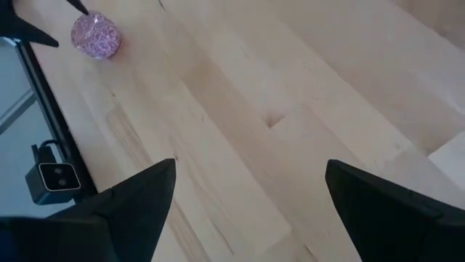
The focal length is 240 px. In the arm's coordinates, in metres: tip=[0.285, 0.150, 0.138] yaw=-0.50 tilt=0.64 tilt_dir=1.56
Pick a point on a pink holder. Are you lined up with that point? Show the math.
Pink holder: at (96, 36)
Going straight down, the gripper lands at: (289, 174)
Error right in the image ≈ -0.247 m
Error up in the image ≈ 0.187 m
Image right, in the arm's axes = (cos(yaw), sin(yaw)) = (cos(-0.50), sin(-0.50)) = (0.878, -0.479)
Image up, in the arm's axes = (-sin(yaw), cos(yaw)) = (0.479, 0.878)
Move = error right · image right + error up · image up = -0.247 · (0.878, -0.479) + 0.187 · (0.479, 0.878) = (-0.127, 0.282) m
New position = tip + move = (0.285, 0.150) + (-0.127, 0.282) = (0.158, 0.432) m
Length of the move = √((-0.127)² + 0.282²) = 0.309 m
Lined up (within 0.02 m)? 0.309 ≥ 0.02, so no
